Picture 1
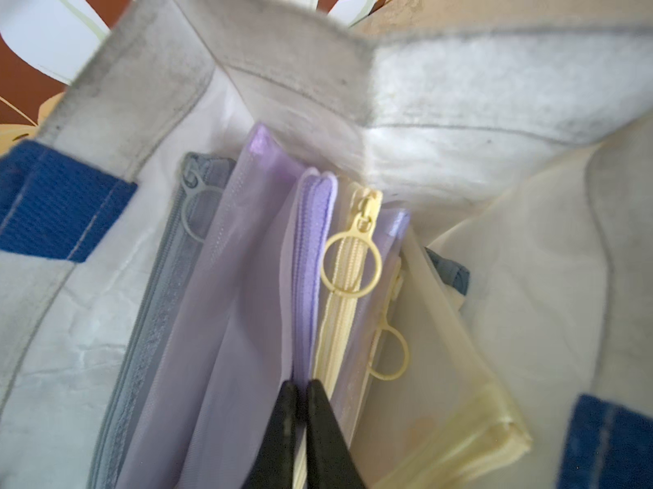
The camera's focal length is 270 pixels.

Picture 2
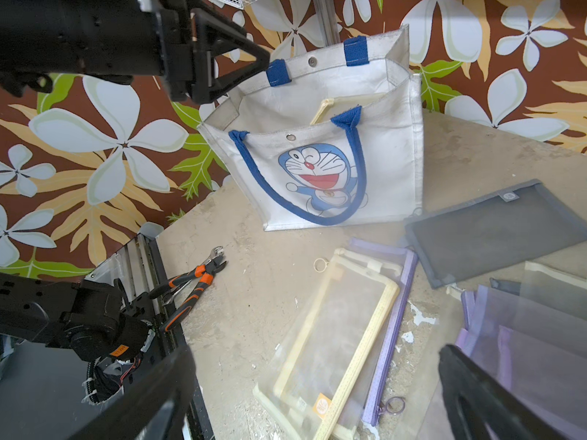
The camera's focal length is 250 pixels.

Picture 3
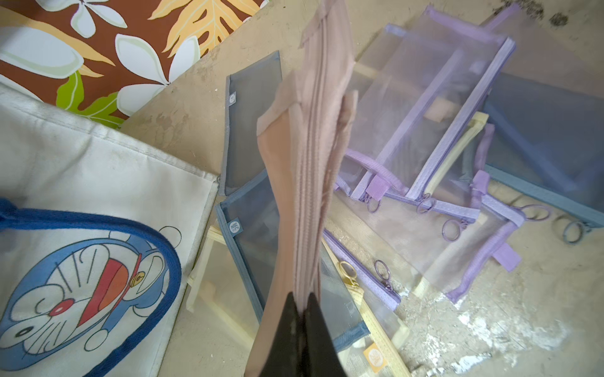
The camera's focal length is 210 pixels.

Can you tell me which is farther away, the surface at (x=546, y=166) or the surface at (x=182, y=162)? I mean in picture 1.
the surface at (x=182, y=162)
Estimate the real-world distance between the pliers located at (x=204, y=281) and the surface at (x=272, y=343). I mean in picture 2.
7.5 inches
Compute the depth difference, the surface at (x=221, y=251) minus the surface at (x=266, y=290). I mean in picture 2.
3.9 inches
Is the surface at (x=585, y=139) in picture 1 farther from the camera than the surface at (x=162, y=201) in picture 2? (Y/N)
N
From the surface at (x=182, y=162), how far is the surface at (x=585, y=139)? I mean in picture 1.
5.0 inches
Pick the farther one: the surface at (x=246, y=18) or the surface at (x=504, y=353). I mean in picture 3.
the surface at (x=246, y=18)
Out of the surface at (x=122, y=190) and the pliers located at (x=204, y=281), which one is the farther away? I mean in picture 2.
the surface at (x=122, y=190)
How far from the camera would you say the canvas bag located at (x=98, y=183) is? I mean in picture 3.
8.1 inches
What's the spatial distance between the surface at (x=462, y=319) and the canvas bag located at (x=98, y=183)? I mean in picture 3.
15.6 inches
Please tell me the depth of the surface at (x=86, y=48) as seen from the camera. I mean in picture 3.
14.3 inches
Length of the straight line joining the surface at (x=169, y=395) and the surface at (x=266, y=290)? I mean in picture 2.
14.8 inches
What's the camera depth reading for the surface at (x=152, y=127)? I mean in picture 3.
17.4 inches
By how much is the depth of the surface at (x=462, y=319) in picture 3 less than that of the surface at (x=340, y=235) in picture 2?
9.2 inches
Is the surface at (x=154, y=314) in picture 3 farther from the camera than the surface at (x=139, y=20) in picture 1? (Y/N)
Y
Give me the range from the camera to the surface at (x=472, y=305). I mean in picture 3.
9.0 inches
